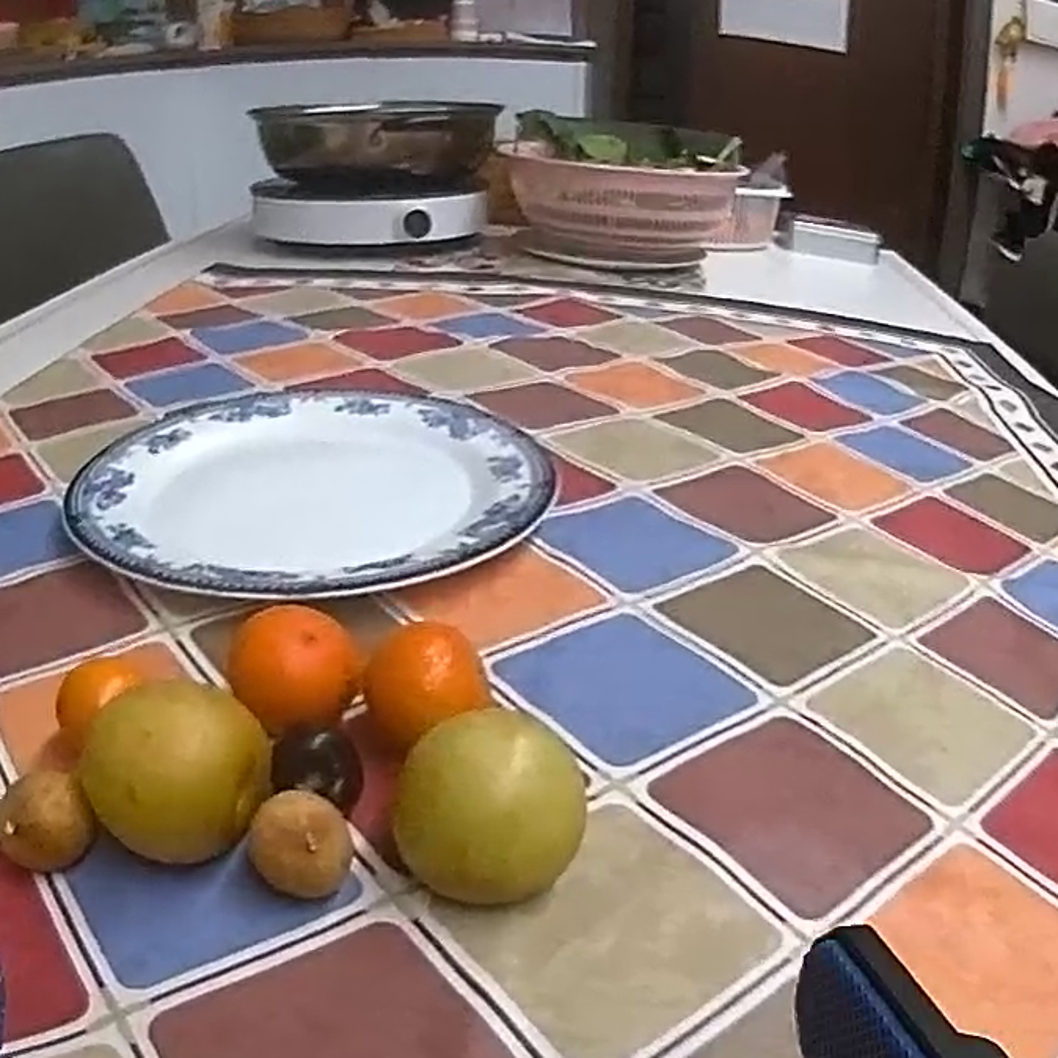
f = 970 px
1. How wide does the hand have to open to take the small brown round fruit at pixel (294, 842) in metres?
0.027 m
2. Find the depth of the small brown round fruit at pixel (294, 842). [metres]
0.231 m
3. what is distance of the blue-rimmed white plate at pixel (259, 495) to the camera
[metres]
0.430 m
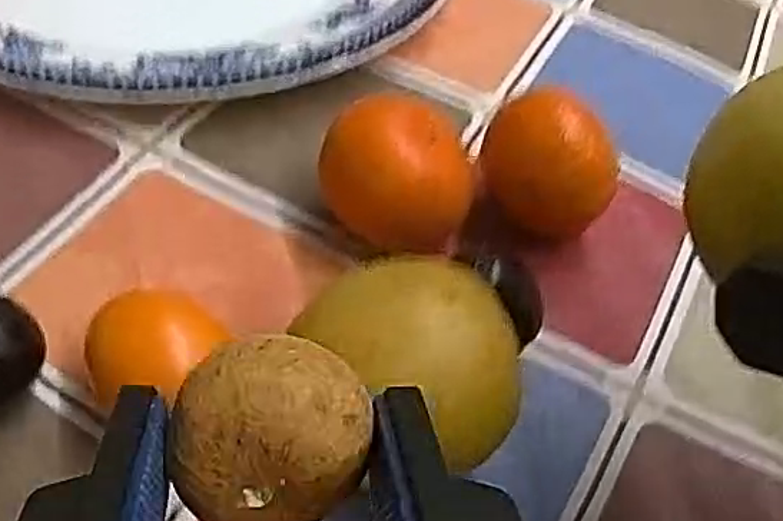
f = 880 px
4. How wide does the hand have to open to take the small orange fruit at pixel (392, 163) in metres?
0.041 m
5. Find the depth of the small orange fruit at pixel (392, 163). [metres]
0.211 m
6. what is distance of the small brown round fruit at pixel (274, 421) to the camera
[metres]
0.104 m
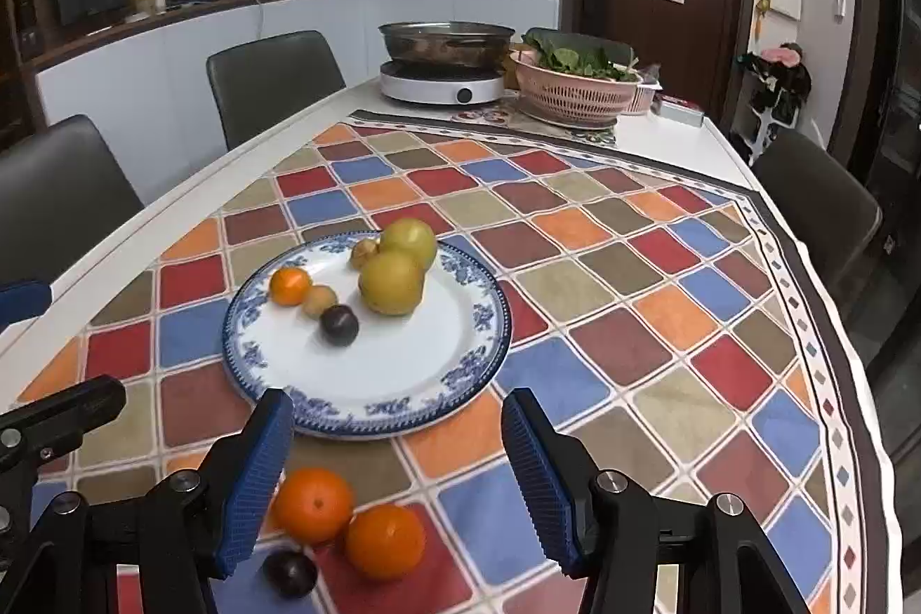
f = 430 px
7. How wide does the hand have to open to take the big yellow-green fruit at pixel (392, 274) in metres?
0.047 m
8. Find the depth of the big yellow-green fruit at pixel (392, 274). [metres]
0.312 m
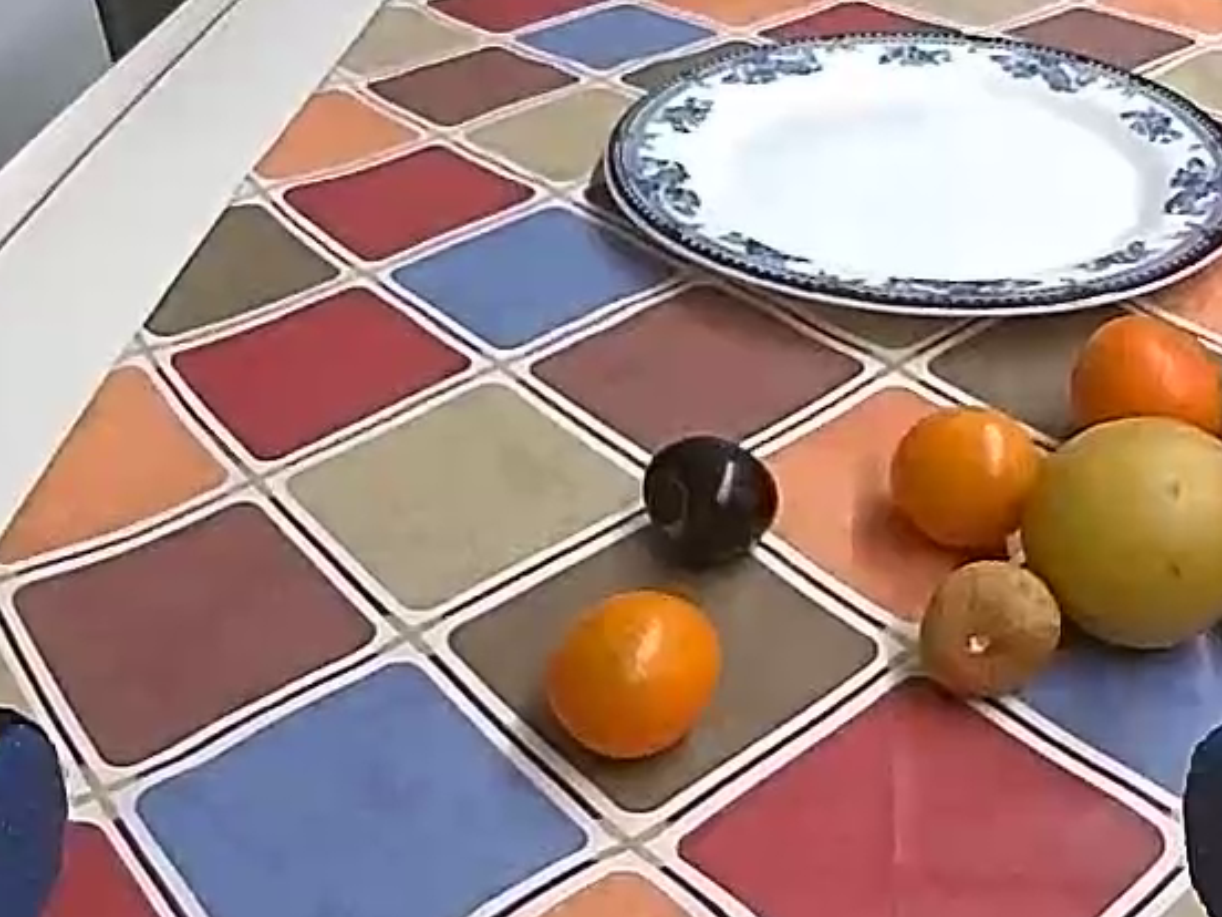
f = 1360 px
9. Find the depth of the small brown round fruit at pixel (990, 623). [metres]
0.252 m
